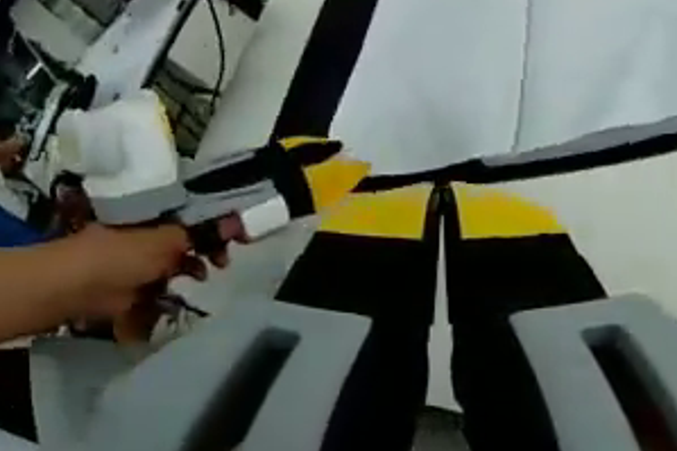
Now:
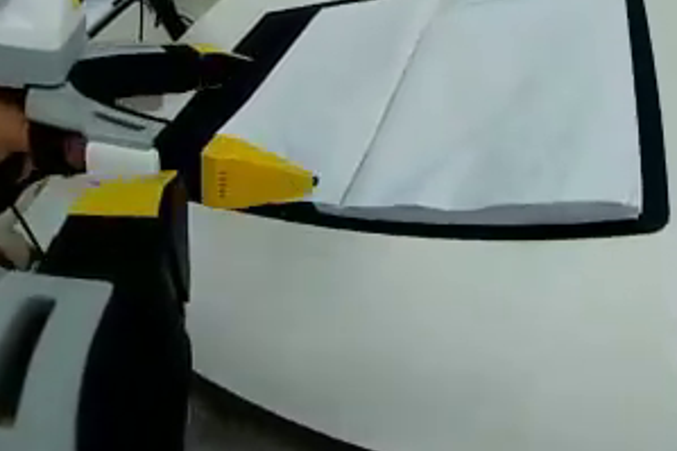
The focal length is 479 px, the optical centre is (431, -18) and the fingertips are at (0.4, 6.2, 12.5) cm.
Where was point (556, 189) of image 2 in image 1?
out of view
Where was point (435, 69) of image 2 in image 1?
out of view
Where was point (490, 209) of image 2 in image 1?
out of view
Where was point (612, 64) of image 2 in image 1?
out of view
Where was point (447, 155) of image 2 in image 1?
[625, 56]
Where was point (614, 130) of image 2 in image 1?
out of view
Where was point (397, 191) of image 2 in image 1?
[581, 115]
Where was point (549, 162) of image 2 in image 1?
out of view
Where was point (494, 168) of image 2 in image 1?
out of view
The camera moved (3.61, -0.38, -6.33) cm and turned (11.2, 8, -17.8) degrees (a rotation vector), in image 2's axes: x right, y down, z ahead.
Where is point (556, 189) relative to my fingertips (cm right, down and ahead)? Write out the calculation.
In image 1: out of view, so can't triangulate
Depth ≈ 24.2 cm
Right of the camera ≈ 7.0 cm
Down from the camera ≈ 11.5 cm
From the fingertips = (right, down, depth) - fingertips = (7.0, 11.5, 24.2) - (0.4, 6.2, 12.5) = (6.6, 5.3, 11.7) cm
If I closed now, would that point be between the fingertips? no
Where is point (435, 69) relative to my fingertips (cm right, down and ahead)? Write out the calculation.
In image 1: out of view, so can't triangulate
Depth ≈ 38.8 cm
Right of the camera = (x - centre x) · depth / focal length = (435 - 431) · 38.8 / 479 = 0.3 cm
Down from the camera = (y - centre y) · depth / focal length = (69 - (-18)) · 38.8 / 479 = 7.0 cm
From the fingertips = (right, down, depth) - fingertips = (0.3, 7.0, 38.8) - (0.4, 6.2, 12.5) = (-0.1, 0.8, 26.3) cm
If I closed now, would that point be between the fingertips? no
